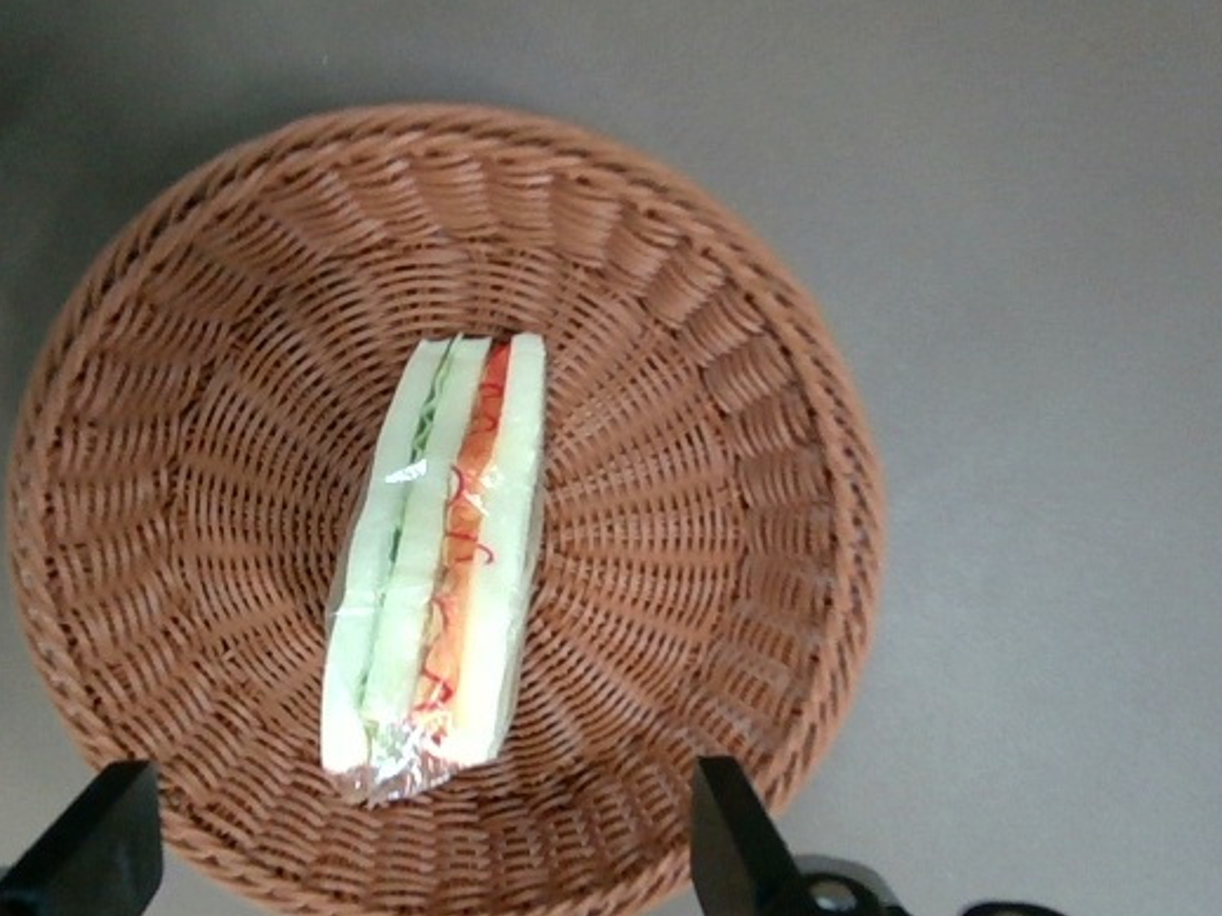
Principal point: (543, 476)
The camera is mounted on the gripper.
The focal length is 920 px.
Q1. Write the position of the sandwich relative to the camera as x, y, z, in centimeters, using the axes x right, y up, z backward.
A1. [-3.2, -3.0, -27.3]

